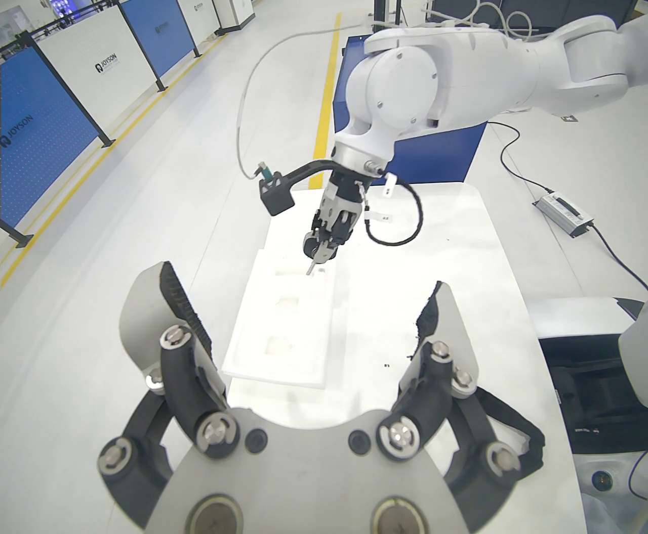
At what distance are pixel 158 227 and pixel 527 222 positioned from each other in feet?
7.76

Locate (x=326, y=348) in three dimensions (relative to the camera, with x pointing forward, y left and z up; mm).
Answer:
(455, -30, -145)

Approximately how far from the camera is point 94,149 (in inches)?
101.08

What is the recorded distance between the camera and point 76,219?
198.6 cm

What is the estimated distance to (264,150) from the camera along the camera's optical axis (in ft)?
6.73

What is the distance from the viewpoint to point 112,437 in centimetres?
102.2

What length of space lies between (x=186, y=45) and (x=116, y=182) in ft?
11.01

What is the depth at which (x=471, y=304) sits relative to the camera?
502 millimetres

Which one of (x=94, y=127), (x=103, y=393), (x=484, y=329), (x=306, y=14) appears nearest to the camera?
(x=484, y=329)

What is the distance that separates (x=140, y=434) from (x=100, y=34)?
428.3cm

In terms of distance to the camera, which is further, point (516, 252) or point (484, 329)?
point (516, 252)

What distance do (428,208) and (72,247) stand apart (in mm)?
2471

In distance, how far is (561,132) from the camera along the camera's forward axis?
1648 mm

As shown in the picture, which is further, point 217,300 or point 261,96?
point 261,96

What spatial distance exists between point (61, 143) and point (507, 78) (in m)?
3.47

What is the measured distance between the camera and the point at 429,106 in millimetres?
258

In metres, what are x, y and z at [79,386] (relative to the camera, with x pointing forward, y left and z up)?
(1.177, 1.209, -0.599)

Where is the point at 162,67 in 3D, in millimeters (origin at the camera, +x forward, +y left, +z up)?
(3356, 2187, 3025)

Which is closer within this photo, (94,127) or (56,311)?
(56,311)

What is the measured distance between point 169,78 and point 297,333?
16.094 feet

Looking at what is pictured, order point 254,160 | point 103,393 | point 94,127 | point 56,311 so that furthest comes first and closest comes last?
point 94,127, point 254,160, point 56,311, point 103,393

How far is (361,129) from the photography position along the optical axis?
11.43 inches

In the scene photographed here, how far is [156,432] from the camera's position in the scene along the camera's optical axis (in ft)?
0.25
